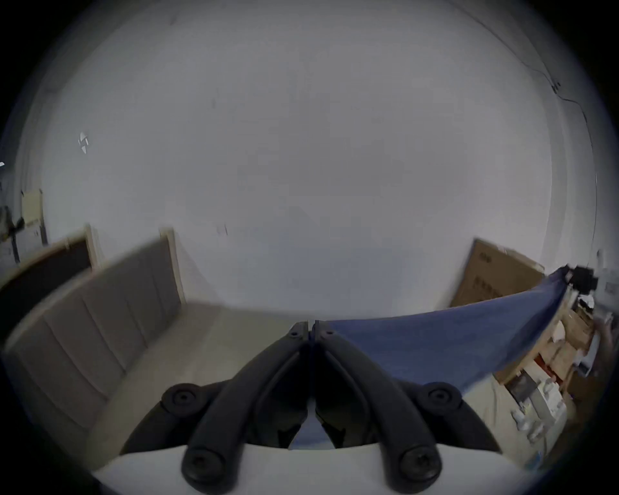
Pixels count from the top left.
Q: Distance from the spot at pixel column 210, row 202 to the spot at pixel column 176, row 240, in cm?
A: About 26.5cm, straight-line.
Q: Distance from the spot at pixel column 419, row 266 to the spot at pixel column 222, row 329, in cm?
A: About 92.7cm, straight-line.
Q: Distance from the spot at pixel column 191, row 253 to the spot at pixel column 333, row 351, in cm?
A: About 85.0cm, straight-line.
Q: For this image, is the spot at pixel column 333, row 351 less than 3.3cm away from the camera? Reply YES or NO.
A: NO
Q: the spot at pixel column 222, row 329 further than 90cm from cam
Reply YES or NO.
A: NO
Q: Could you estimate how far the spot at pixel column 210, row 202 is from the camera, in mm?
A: Roughly 655mm from the viewpoint.
